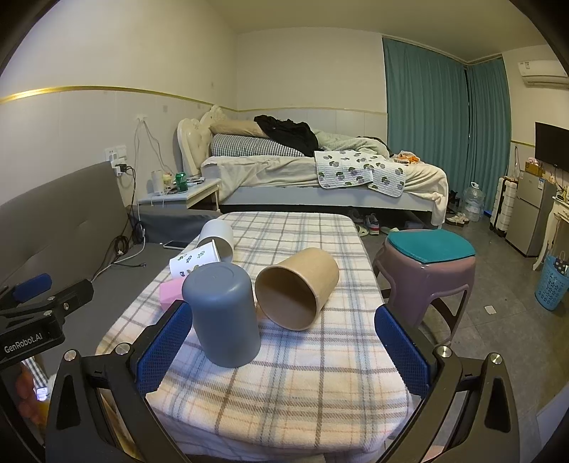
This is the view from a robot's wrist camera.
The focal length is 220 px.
the bedside table at [181, 194] depth estimate (cm): 109.7
the grey-blue cup at [222, 315] depth estimate (cm): 17.5
the bed at [272, 171] depth estimate (cm): 150.0
the brown paper cup at [297, 287] depth estimate (cm): 31.6
the teal cushion at [427, 260] depth estimate (cm): 46.0
the plaid-covered table at [306, 370] depth estimate (cm): 20.0
distance between the teal cushion at [427, 260] and the bedside table at [181, 194] (cm): 115.5
the point at [134, 321] distance from lens (cm): 25.0
